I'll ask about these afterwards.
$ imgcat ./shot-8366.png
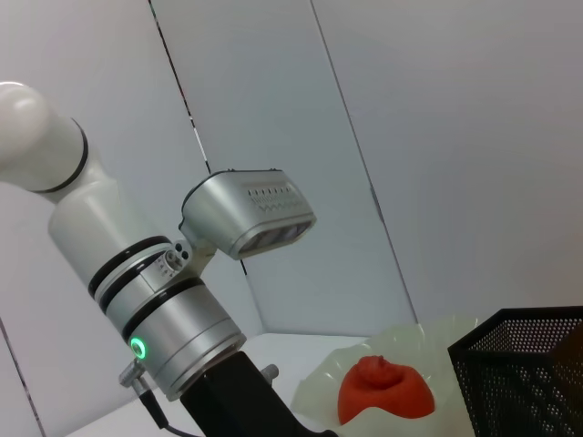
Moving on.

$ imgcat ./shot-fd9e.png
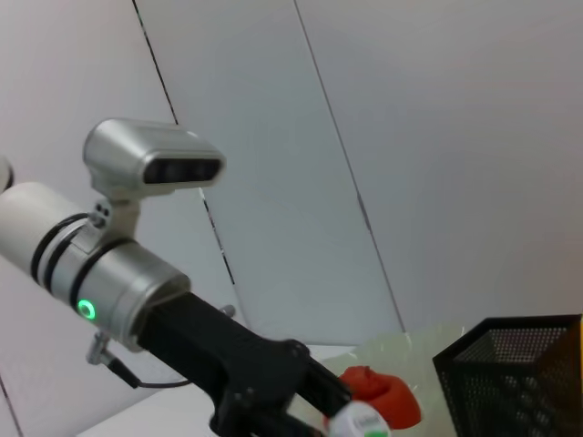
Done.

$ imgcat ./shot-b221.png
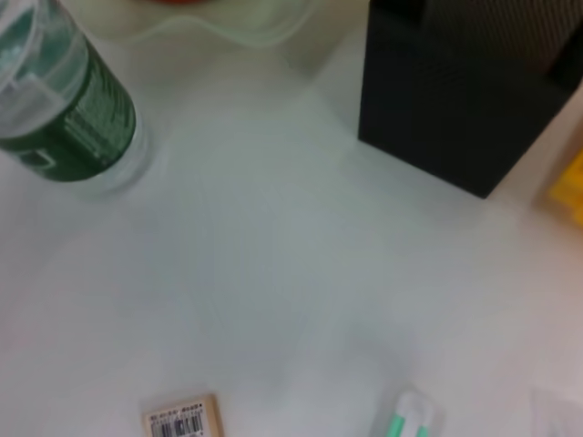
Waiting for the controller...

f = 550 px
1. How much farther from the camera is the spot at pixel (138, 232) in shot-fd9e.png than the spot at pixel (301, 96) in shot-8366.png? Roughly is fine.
0.19 m
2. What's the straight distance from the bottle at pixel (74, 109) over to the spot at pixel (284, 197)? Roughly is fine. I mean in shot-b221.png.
0.11 m
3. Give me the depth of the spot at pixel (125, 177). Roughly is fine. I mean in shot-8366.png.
0.94 m
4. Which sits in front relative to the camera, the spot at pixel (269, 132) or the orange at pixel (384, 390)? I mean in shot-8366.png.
The orange at pixel (384, 390)
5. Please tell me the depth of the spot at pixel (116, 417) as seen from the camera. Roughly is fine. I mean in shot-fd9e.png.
0.87 m
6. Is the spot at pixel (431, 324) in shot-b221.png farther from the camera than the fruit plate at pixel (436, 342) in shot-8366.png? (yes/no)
No
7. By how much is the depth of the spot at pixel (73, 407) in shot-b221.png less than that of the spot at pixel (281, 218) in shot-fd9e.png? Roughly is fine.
0.60 m
